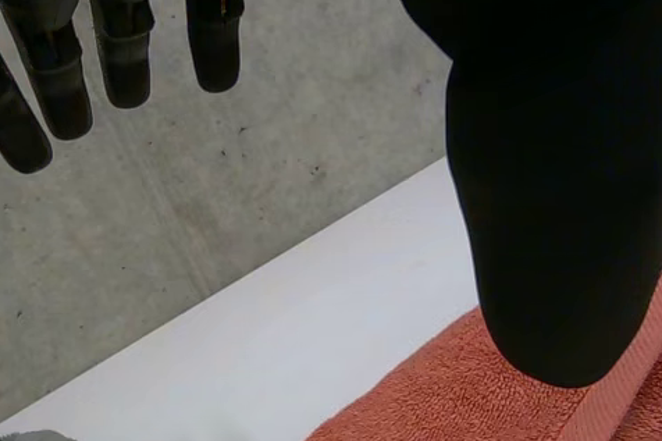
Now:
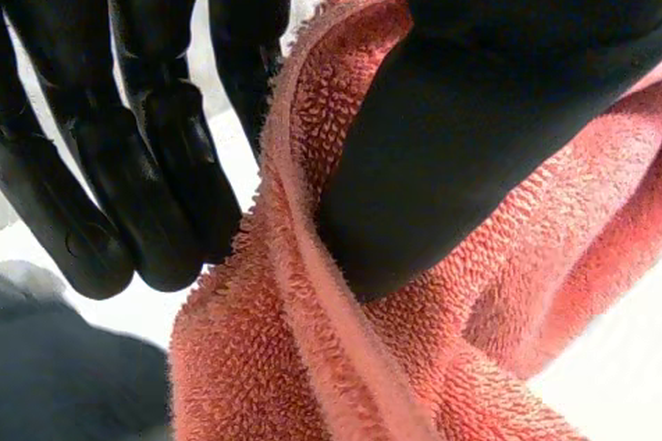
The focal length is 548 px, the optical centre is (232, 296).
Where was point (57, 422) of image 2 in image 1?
out of view
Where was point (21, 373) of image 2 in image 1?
out of view
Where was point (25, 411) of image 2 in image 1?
out of view
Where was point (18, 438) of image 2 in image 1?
out of view
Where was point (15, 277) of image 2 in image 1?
out of view
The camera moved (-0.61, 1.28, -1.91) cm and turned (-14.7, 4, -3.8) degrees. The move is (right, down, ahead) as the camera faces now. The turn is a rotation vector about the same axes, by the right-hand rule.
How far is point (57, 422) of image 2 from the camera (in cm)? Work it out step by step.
Match in image 1: out of view, so can't triangulate
Depth: about 23.3 cm
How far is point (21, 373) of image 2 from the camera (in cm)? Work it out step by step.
Match in image 1: out of view, so can't triangulate
Depth: about 23.6 cm
